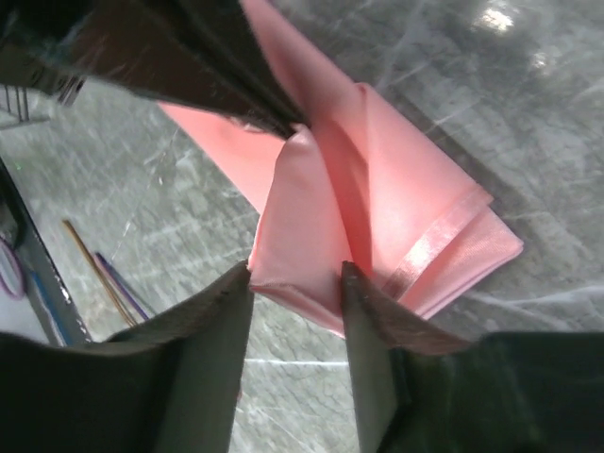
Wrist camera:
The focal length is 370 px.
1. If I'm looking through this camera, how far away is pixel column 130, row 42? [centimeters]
Maybe 8.5 centimeters.
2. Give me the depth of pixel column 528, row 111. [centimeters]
I'd say 12.9 centimeters.
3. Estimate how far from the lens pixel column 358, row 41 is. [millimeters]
Approximately 161 millimeters.
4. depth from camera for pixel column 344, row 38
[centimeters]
Its depth is about 16.4 centimeters.
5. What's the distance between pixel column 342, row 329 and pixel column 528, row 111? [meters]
I'd say 0.106 meters.
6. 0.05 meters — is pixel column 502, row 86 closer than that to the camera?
no
